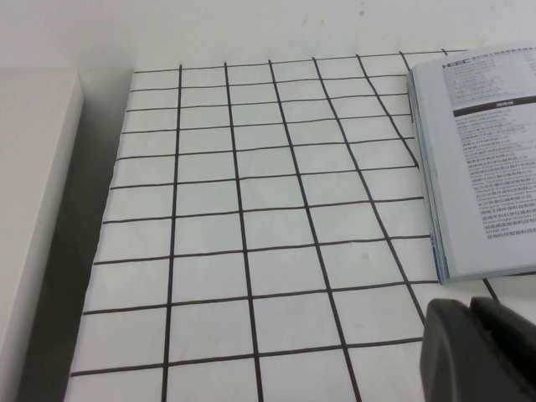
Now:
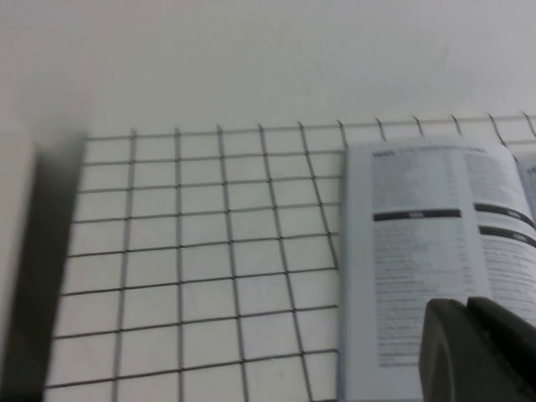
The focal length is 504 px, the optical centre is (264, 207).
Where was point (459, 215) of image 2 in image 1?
out of view
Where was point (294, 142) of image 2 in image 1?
[351, 69]
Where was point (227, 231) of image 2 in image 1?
[287, 138]
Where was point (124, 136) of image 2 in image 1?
[171, 69]
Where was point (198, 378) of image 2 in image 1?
[266, 258]
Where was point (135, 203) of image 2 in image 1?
[185, 118]
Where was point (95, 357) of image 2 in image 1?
[147, 240]
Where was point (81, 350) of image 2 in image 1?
[131, 234]
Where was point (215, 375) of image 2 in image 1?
[287, 255]
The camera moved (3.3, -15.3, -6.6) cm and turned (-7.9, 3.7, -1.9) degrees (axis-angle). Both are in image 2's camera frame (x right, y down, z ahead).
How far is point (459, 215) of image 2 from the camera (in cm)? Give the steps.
In image 1: out of view, so can't triangulate
Estimated depth ≈ 54.1 cm
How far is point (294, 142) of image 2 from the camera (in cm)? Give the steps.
In image 1: (351, 69)
Lens distortion: small
Without the rotation = (351, 69) rotated by (7.9, -3.7, 1.9) degrees = (327, -5)
Disparity in y = -5 - 142 = -147 px
Pixels from centre = -5 - 207 = -212 px
Depth = (focal length × move down - pixels from centre × move ahead) / disparity = (504 × (-15.3) - (-212) × (-6.6)) / (-147) = (-7711.2 - 1399.2) / (-147) = -9110.4 / (-147) = 62.0 cm
